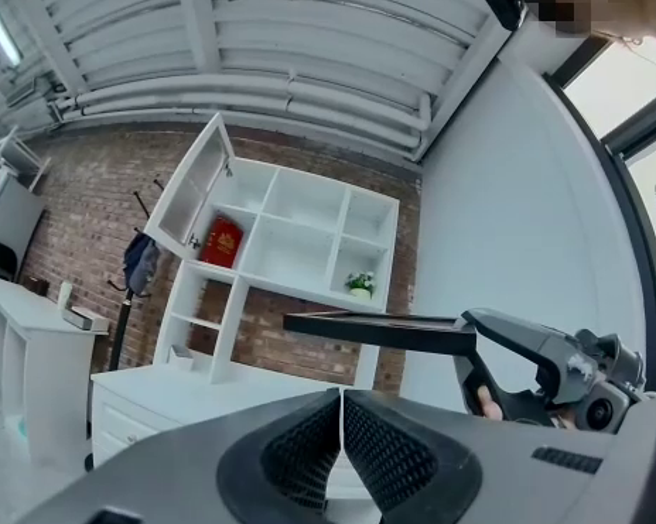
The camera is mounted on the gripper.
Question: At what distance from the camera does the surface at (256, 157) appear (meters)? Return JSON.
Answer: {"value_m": 1.619}

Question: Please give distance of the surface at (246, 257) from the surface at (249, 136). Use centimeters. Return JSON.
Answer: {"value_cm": 129.0}

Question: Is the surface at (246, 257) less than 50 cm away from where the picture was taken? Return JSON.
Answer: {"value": false}

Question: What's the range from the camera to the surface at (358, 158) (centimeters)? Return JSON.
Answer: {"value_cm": 174.9}

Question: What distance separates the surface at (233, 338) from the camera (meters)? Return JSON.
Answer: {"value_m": 1.062}

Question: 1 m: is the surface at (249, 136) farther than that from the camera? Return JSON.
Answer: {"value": true}

